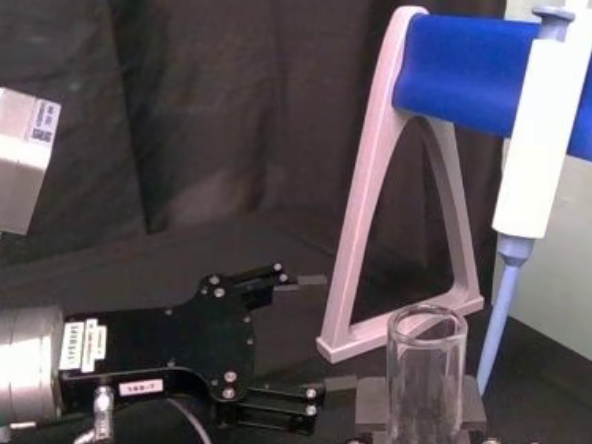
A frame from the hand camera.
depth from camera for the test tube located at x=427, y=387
Maybe 13.5 cm.
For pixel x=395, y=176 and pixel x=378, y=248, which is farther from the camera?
Pixel x=395, y=176 lies farther out.
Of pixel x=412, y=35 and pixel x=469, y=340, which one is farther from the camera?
My answer is pixel x=469, y=340.
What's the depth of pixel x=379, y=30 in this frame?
The depth is 78.6 cm.
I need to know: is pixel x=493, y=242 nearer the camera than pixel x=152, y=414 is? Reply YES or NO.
NO
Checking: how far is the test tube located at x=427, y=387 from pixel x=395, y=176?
~77.9 cm
